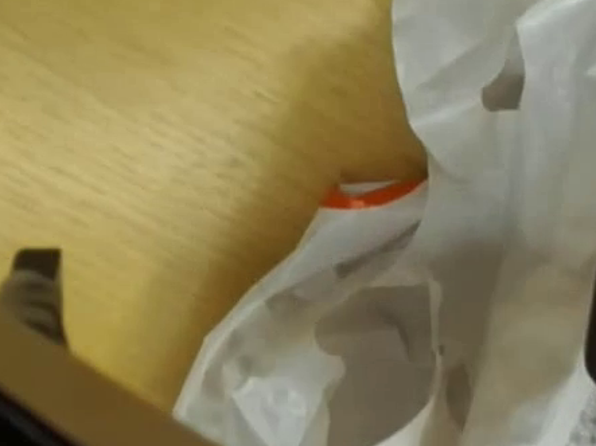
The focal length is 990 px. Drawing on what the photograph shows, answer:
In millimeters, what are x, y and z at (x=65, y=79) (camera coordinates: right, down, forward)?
(-57, -35, 237)

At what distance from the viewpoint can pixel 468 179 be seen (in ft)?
0.741

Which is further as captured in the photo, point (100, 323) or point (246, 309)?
point (100, 323)

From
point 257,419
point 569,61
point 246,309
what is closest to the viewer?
point 569,61

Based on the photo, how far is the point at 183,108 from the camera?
24.3 centimetres

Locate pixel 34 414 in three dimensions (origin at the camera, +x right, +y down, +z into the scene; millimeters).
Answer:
(-27, 19, 99)

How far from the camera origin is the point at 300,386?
0.754ft

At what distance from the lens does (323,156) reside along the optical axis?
253 millimetres

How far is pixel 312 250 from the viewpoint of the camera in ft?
0.826

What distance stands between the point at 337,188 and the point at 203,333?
0.061 metres

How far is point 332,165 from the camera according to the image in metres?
0.255

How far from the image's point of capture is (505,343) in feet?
0.698

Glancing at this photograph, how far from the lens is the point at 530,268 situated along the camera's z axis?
217mm

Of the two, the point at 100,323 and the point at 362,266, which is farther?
the point at 100,323

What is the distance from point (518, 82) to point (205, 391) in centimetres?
10.9

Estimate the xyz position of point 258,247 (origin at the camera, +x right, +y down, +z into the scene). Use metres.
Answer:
(-0.011, 0.007, 0.268)

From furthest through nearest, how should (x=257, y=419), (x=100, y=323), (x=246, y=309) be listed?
(x=100, y=323)
(x=246, y=309)
(x=257, y=419)

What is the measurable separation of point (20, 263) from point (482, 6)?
11.8 cm

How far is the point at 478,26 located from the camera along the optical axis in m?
0.213

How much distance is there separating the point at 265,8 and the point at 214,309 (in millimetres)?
92

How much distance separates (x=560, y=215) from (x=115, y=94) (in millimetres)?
106

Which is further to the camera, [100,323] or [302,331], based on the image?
[100,323]
